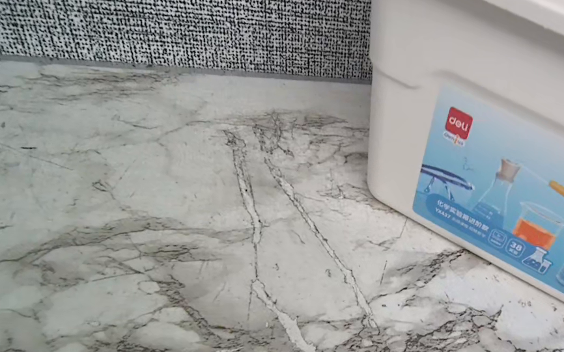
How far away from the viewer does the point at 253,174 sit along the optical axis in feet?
1.198

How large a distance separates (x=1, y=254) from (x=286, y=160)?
188 millimetres

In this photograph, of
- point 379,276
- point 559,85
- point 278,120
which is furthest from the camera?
point 278,120

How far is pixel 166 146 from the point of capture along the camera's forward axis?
38.9cm

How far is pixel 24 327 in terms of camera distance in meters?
0.270

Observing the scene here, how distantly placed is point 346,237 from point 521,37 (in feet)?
0.554

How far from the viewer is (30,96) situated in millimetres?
428

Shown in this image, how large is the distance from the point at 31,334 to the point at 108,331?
3.6 cm

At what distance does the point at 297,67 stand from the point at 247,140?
0.512ft

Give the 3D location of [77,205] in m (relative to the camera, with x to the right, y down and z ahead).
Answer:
(-0.127, 0.023, 0.339)

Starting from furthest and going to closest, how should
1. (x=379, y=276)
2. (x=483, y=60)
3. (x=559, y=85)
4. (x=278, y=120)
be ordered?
(x=278, y=120) > (x=379, y=276) > (x=483, y=60) > (x=559, y=85)

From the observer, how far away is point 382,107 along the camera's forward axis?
11.37 inches

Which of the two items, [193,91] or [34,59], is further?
[34,59]

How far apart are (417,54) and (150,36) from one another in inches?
12.60

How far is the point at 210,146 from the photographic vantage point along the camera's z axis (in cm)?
39.1

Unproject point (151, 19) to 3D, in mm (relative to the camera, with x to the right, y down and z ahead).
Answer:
(-110, -130, 496)

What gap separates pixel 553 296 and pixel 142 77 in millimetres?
388

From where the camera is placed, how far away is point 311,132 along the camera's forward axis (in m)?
0.409

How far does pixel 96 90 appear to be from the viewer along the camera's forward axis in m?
0.440

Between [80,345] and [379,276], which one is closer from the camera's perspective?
[80,345]

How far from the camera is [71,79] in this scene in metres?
0.448

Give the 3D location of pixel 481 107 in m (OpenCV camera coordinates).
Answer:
(0.112, -0.038, 0.238)

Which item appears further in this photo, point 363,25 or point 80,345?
point 363,25
